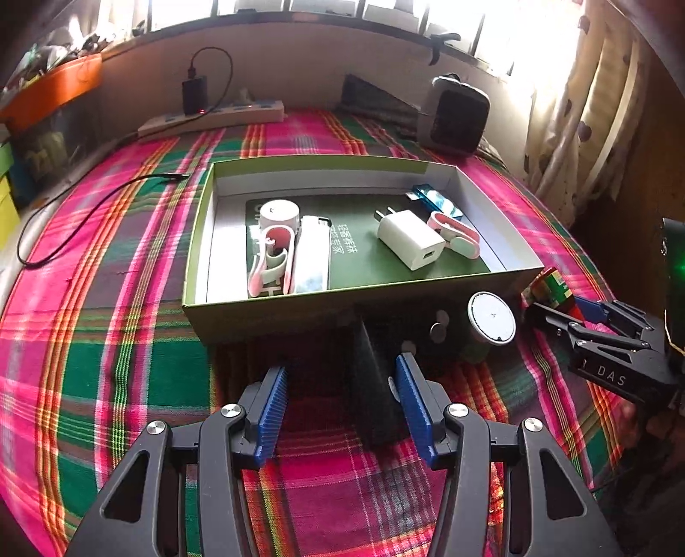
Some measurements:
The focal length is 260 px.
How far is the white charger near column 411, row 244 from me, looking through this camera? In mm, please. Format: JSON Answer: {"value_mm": 170}
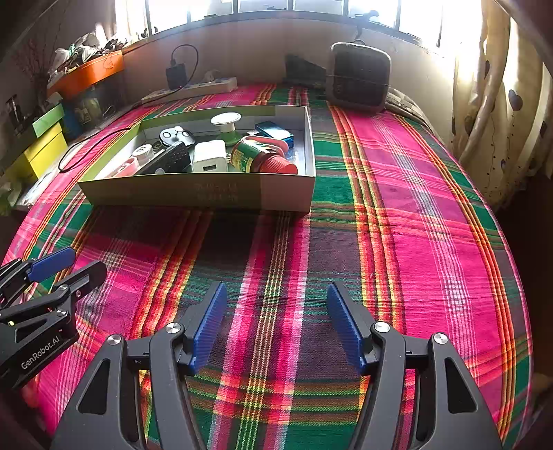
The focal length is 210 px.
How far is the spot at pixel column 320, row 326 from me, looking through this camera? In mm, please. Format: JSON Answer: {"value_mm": 112}
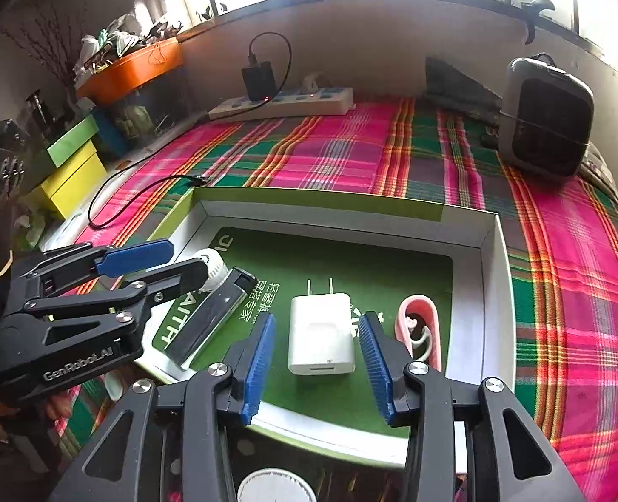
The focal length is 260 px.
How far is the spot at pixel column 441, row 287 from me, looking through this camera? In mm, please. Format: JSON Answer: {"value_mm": 149}
